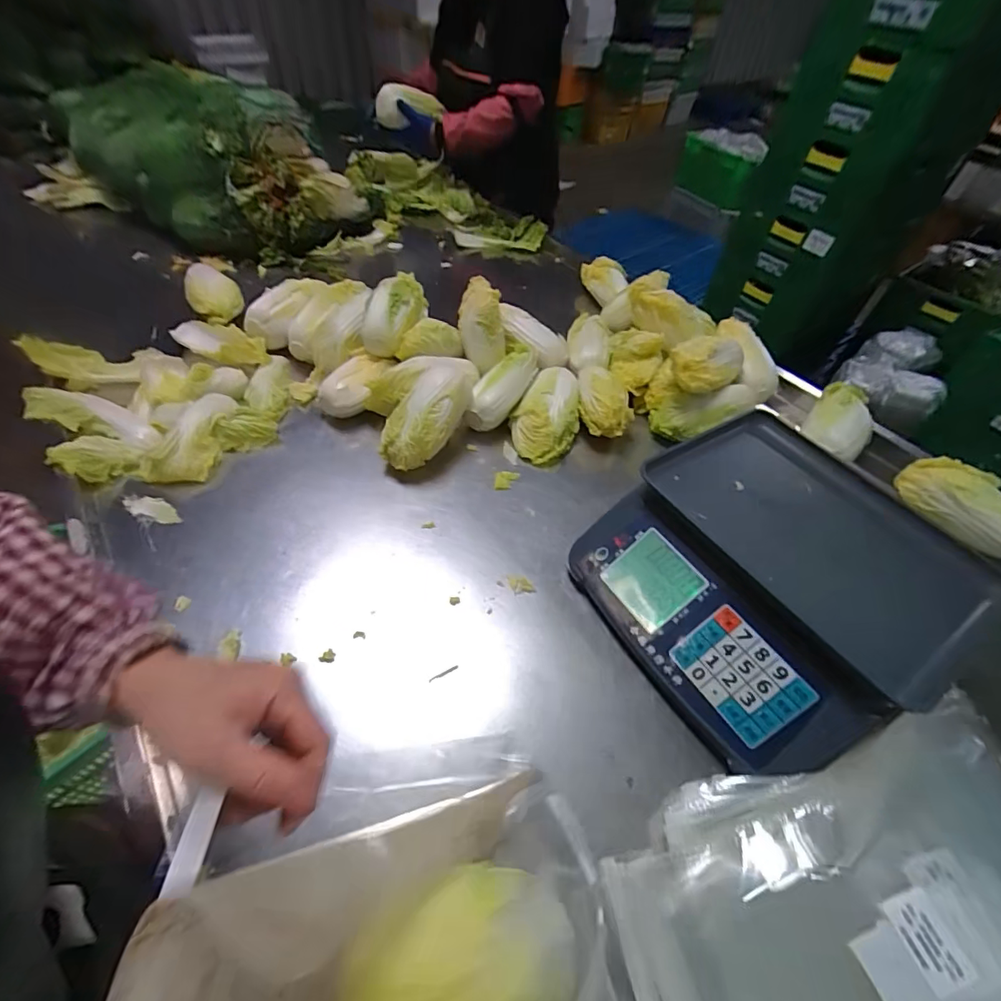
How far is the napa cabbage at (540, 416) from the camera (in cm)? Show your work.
Edge pixels: (545, 368), (545, 466)
Actual size ≈ 16.1 cm
Size in the image = 466 − 368 = 98 px
Focal length ≈ 470 px
Depth = focal length × actual size ÷ size in the image = 470 × 16.1 ÷ 98 = 77.2 cm
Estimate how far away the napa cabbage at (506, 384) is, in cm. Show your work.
Edge pixels: (529, 349), (471, 429)
Actual size ≈ 15.9 cm
Size in the image = √((529 − 471)² + (429 − 349)²) = 99 px
Depth = focal length × actual size ÷ size in the image = 470 × 15.9 ÷ 99 = 75.5 cm
